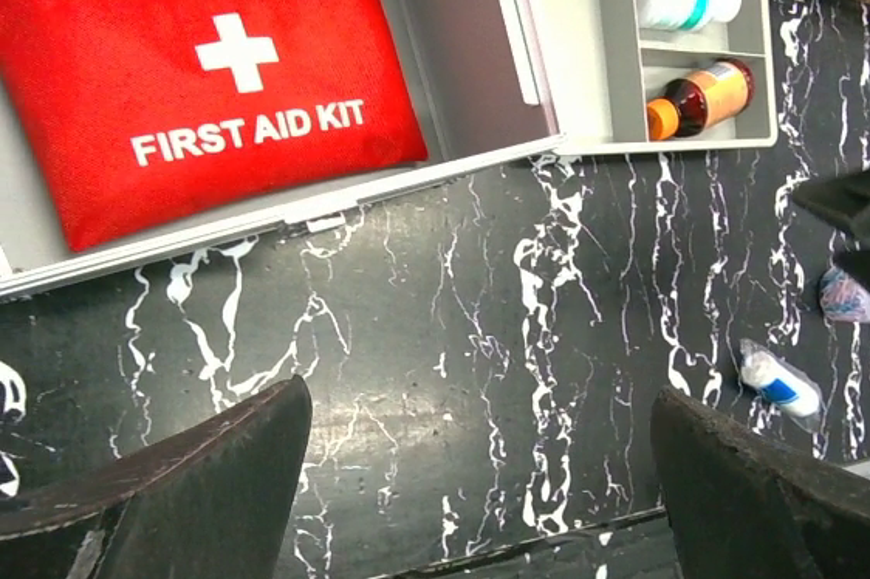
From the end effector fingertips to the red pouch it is 23 centimetres.
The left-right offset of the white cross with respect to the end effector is 12 centimetres left.
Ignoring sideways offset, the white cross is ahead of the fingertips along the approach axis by 20 centimetres.
